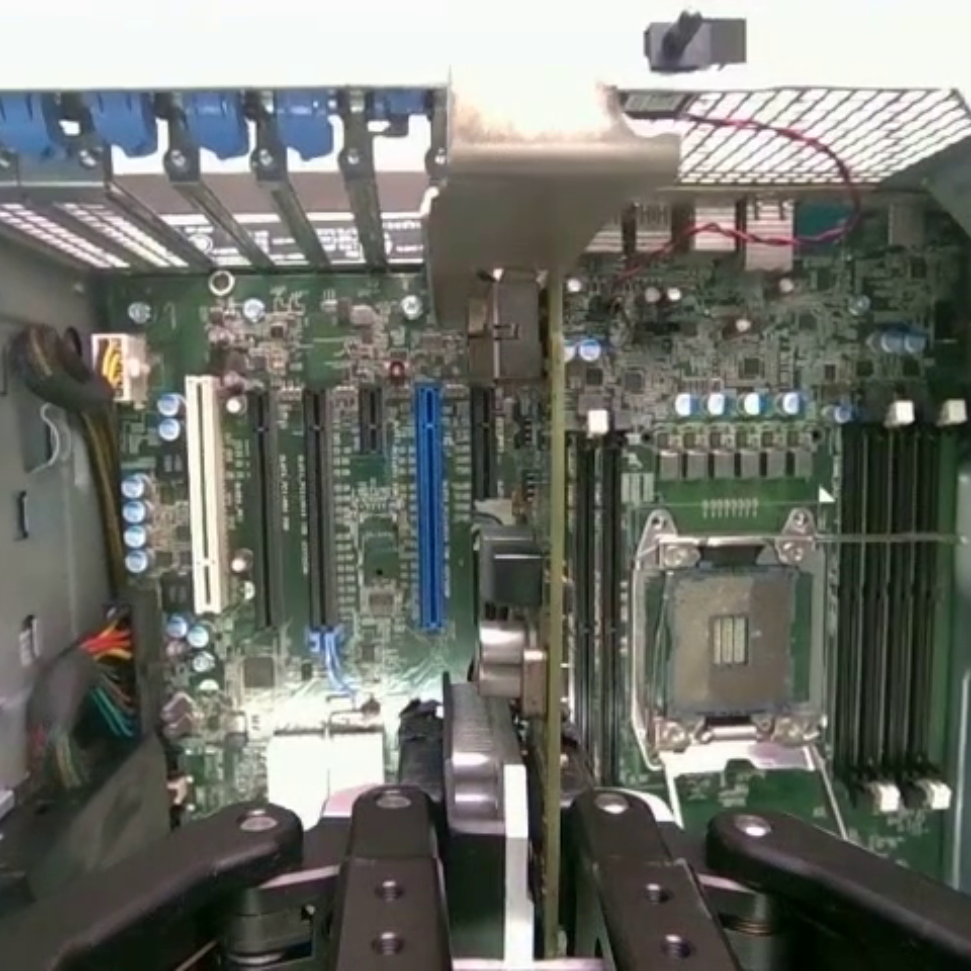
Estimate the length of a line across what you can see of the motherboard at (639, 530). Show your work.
True size ≈ 31.6 cm
Edges: (123, 511), (948, 542)
Size in pixels = √((948 - 123)² + (542 - 511)²) = 826 px
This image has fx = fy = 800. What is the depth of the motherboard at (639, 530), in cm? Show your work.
Distance = focal length · true size / size in pixels = 800 · 31.6 / 826 = 30.6 cm
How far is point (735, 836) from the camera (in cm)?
9.7
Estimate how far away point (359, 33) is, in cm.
14.3
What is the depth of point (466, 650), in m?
0.31
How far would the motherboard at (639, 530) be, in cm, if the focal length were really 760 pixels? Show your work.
Distance = focal length · true size / size in pixels = 760 · 31.6 / 826 = 29.1 cm
